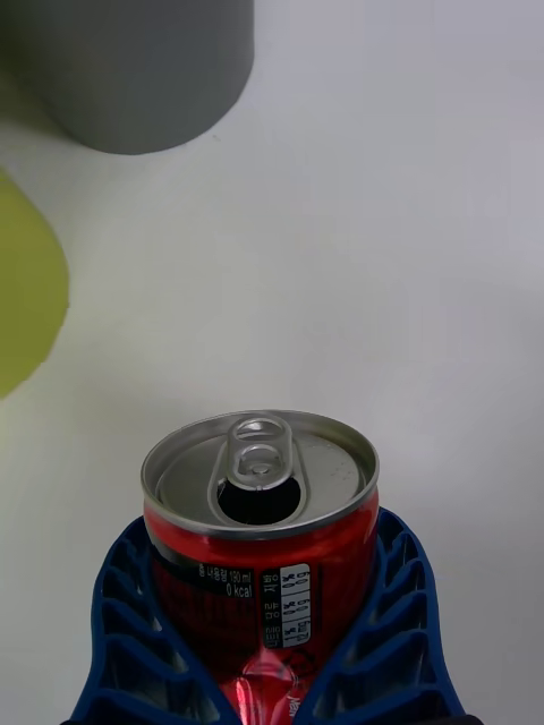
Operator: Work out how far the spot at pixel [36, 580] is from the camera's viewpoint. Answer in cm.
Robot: That's 25.9 centimetres.
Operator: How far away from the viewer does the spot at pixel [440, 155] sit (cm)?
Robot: 29.8 centimetres from the camera.
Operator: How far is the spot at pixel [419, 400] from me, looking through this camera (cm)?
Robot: Somewhere near 26.5 centimetres.
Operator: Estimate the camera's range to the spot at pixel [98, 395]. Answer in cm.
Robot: The depth is 27.7 centimetres.
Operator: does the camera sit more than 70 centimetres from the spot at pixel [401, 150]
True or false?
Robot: False
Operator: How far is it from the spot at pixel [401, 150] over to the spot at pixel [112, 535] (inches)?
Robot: They're about 12.2 inches apart.
